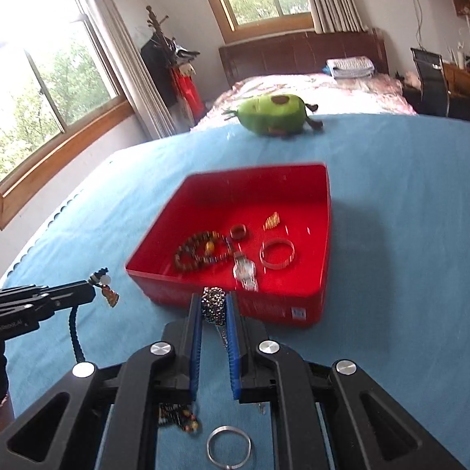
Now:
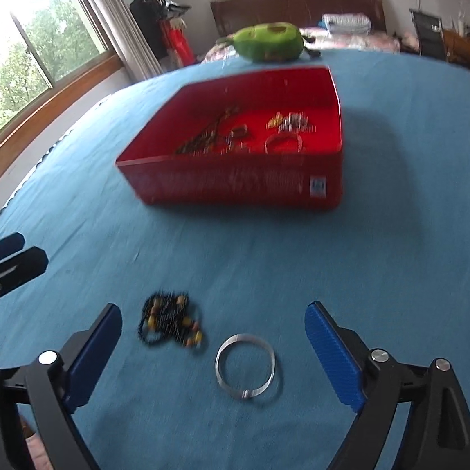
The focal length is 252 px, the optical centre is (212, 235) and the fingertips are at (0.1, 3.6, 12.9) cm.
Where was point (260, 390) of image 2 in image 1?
[239, 465]
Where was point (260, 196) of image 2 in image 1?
[250, 314]
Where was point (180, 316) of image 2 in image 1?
[181, 409]
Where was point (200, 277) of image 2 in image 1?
[198, 378]
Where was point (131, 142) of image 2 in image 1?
[139, 245]
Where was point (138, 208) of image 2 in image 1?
[146, 304]
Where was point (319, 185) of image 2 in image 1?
[300, 313]
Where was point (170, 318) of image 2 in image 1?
[173, 409]
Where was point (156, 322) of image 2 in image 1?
[163, 412]
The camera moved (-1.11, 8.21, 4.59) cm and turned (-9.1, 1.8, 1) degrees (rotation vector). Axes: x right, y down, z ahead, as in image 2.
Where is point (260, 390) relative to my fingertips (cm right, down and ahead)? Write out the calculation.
In image 1: (239, 465)
Lens distortion: too large to triangulate
Depth by eye ≈ 15.5 cm
Right of the camera ≈ 3.5 cm
Down from the camera ≈ 11.2 cm
Offset = (right, down, depth) - fingertips = (3.5, 11.2, 15.5) - (0.1, 3.6, 12.9) = (3.4, 7.6, 2.6) cm
Between the fingers? no
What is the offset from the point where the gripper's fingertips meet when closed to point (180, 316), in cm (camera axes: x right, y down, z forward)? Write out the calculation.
In image 1: (181, 409)
Lens distortion: too large to triangulate
Depth by eye ≈ 20.4 cm
Right of the camera ≈ -2.7 cm
Down from the camera ≈ 6.8 cm
Offset = (right, down, depth) - fingertips = (-2.7, 6.8, 20.4) - (0.1, 3.6, 12.9) = (-2.8, 3.2, 7.5) cm
Between the fingers? no
